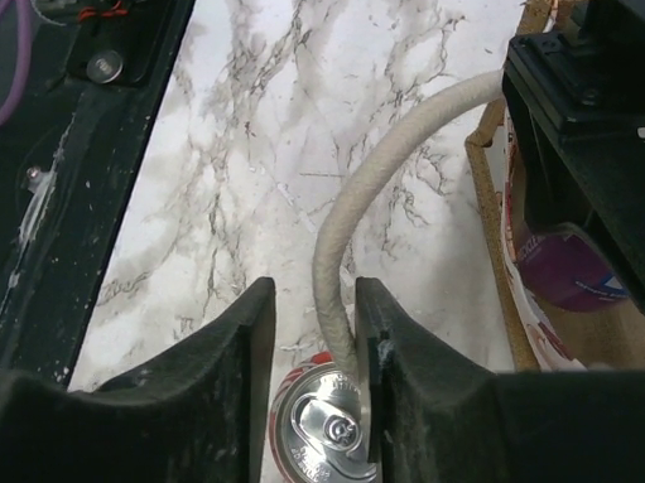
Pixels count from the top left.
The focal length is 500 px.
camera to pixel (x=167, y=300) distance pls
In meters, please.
Looks like 0.34 m.
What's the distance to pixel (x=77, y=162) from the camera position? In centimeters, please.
The camera is 38 cm from pixel (x=77, y=162).
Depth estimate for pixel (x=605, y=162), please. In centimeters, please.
Somewhere near 12 cm.
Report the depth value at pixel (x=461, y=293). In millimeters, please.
It's roughly 319 mm from the lens.
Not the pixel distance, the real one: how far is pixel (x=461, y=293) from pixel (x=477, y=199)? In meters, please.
Close to 0.06 m.
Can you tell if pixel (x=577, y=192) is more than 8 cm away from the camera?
yep
